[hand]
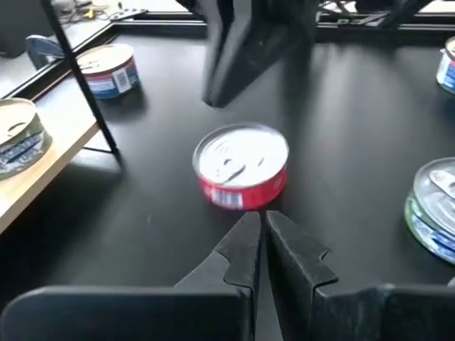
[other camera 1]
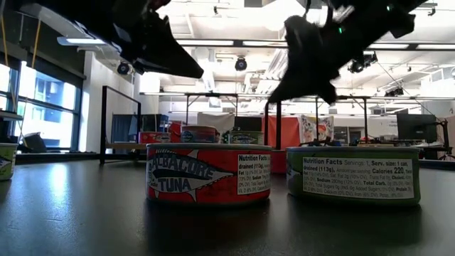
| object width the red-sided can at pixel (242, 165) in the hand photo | 7.8cm |
